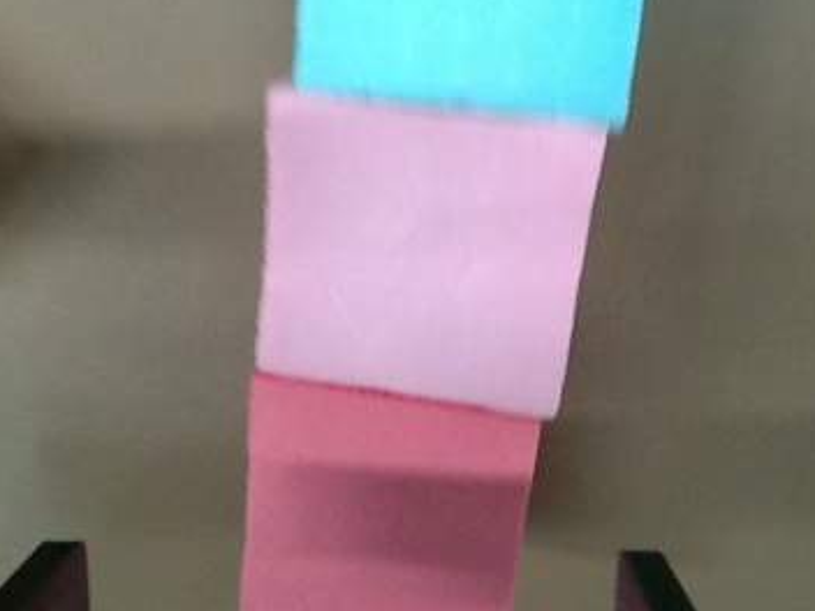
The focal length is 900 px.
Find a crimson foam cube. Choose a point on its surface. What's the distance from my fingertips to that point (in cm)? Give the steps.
Where the fingertips would meet: at (353, 594), depth ≈ 16.4 cm
Crimson foam cube: at (390, 521), depth ≈ 19.4 cm
Forward = object depth - fingertip depth = 19.4 - 16.4 = 3.0 cm
Right of the fingertips ≈ 0.6 cm
Down from the fingertips ≈ -0.5 cm
Straight-line distance = √(forward² + right² + down²) = √(3.0² + 0.6² + (-0.5)²) = 3.1 cm
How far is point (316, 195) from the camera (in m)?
0.17
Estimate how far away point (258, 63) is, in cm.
22.7
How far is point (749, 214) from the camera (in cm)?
22.1
